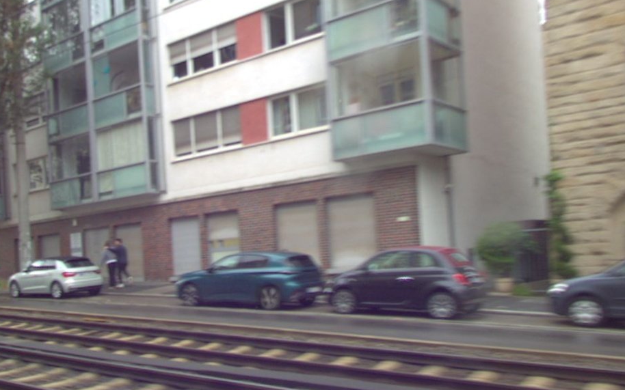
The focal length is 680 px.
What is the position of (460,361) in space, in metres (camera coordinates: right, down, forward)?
(1.90, 2.12, 9.13)

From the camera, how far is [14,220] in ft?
102

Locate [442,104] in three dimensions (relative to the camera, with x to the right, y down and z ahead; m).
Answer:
(3.49, -2.37, 19.79)

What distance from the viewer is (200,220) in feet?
80.0

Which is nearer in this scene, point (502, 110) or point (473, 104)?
point (473, 104)

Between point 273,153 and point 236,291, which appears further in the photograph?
point 273,153

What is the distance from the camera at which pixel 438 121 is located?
19.6 m

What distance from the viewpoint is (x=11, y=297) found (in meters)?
20.3

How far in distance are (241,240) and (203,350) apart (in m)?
12.0

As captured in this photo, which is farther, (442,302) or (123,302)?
(123,302)

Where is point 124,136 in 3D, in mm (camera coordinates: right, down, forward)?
(-7294, -2233, 26065)

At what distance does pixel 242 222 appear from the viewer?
23.1 meters

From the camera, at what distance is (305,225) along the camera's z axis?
22.1m

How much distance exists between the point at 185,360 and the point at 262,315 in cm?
700

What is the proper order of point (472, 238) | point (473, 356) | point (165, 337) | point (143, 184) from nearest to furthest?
1. point (473, 356)
2. point (165, 337)
3. point (472, 238)
4. point (143, 184)

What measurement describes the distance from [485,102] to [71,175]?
17.2 meters

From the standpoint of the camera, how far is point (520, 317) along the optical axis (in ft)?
49.6

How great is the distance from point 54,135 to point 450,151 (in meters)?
17.3

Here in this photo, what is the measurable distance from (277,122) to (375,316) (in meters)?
9.62

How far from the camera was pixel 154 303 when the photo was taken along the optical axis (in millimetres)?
20572

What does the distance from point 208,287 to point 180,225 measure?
793cm

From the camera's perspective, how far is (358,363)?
9.72 meters

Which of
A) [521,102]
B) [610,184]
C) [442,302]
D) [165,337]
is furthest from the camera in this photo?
[521,102]
